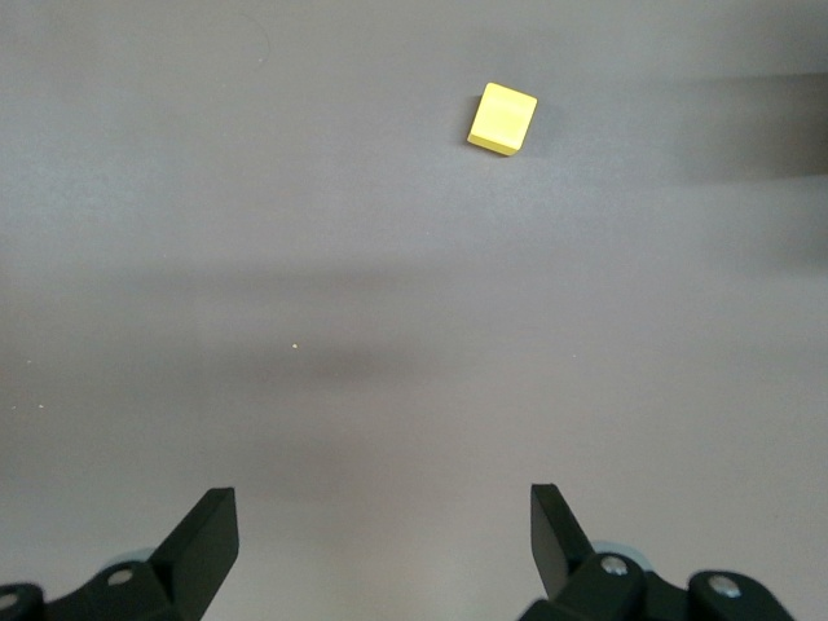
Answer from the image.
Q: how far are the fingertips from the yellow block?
39.1 cm
